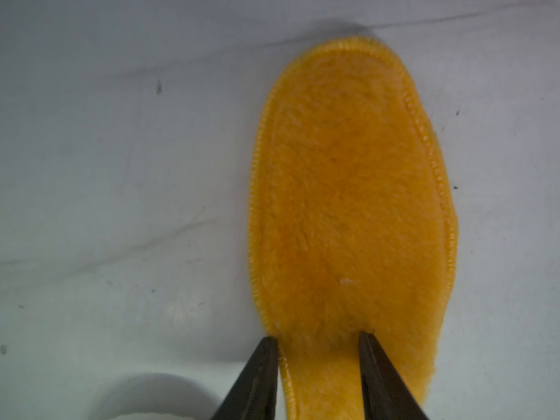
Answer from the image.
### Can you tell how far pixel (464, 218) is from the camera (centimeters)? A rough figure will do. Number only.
9

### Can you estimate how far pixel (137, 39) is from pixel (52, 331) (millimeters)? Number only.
94

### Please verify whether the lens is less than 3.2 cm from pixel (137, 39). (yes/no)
no

